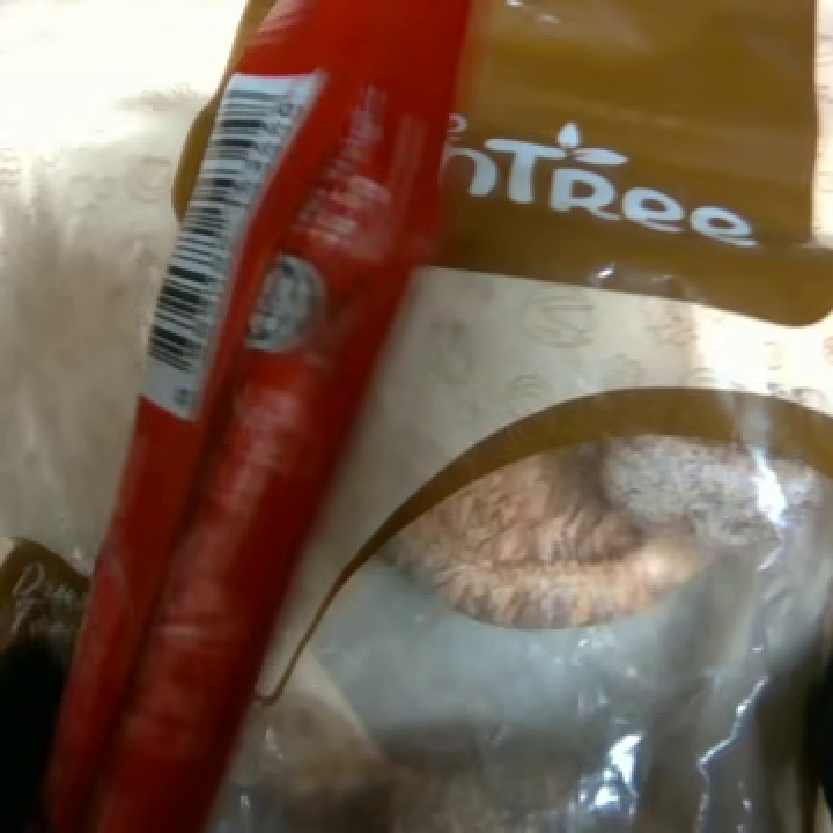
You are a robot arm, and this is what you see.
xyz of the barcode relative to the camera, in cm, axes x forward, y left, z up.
(6.7, 1.5, 2.8)

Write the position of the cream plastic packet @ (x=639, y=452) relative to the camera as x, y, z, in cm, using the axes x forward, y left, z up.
(7.5, -2.1, -0.3)

